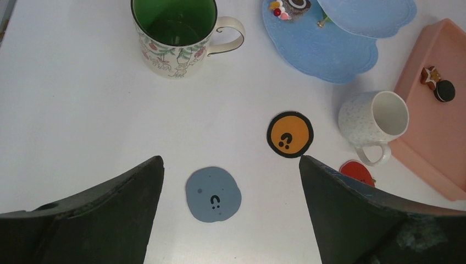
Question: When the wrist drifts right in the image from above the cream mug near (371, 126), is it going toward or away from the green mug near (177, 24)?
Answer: Away from

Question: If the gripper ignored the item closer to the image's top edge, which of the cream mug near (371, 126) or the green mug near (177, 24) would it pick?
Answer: The cream mug

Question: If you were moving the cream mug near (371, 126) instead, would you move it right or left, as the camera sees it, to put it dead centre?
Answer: Left

